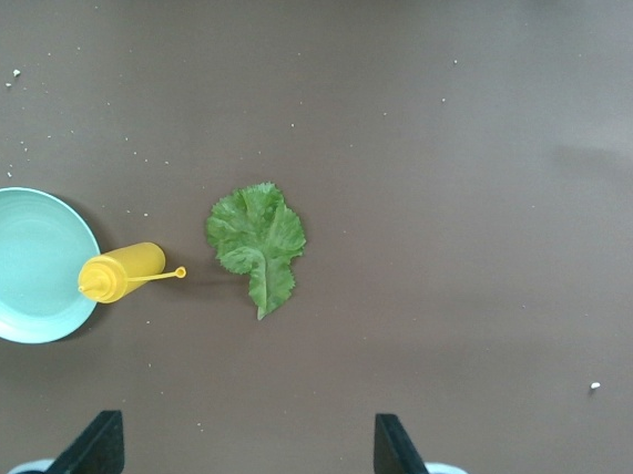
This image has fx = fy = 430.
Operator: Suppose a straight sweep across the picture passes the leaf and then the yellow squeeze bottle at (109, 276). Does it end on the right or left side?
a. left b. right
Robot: a
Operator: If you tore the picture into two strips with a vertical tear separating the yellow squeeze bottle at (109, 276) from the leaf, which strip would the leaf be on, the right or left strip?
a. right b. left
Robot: a
